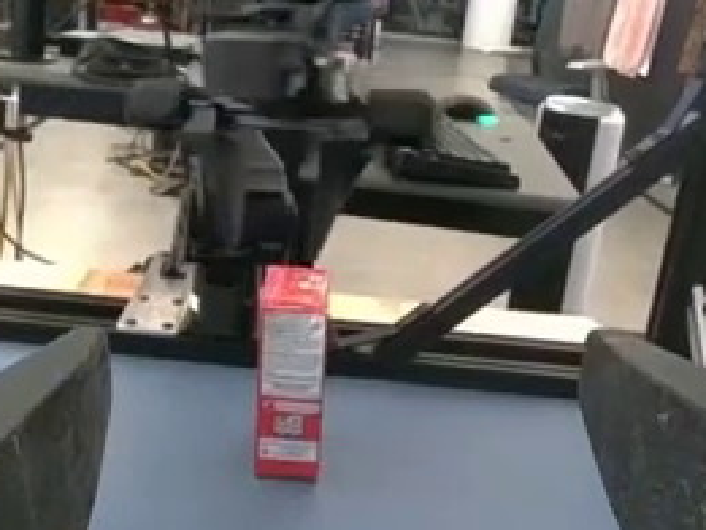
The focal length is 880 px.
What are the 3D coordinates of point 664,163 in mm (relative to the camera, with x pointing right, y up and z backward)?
(227, 76, -667)

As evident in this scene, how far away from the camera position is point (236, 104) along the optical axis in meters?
0.51

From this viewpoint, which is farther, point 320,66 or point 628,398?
point 320,66

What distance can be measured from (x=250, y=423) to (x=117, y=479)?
11.3cm

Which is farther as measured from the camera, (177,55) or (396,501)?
(177,55)

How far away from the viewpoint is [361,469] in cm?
58.7

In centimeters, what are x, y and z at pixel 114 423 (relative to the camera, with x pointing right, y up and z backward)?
(-16.5, -10.9, -59.8)

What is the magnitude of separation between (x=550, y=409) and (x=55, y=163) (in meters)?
3.51

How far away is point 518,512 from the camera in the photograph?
0.57m

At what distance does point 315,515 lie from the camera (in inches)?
21.13

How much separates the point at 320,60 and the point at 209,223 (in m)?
0.20

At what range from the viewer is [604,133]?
1.65 metres

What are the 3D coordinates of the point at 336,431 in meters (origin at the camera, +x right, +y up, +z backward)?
(-0.014, -0.116, -0.627)

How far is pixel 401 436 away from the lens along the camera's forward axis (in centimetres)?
63.5

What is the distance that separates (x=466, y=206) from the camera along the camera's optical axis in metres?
1.07

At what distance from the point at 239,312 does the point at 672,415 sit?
0.63 m

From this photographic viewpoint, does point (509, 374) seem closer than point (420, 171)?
Yes

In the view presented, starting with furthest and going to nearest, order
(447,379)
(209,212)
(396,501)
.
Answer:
1. (447,379)
2. (209,212)
3. (396,501)

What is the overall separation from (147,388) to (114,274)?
20.0 cm

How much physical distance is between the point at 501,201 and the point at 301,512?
611 millimetres

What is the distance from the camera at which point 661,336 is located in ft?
2.34

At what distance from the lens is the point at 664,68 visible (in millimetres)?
4555

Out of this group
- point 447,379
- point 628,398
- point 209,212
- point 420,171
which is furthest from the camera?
point 420,171
